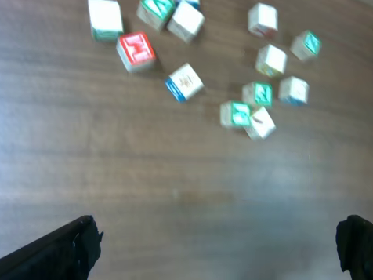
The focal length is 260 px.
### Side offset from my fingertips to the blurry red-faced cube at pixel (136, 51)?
left 0.095 m

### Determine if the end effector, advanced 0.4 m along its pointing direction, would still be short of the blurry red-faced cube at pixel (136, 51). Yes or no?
no

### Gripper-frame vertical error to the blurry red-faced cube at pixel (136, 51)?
up 0.036 m

